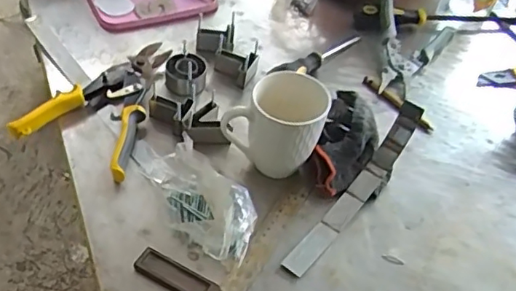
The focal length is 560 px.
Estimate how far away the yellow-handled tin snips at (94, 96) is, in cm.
71.3
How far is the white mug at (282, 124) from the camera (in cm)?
63.8
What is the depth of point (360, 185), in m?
0.593
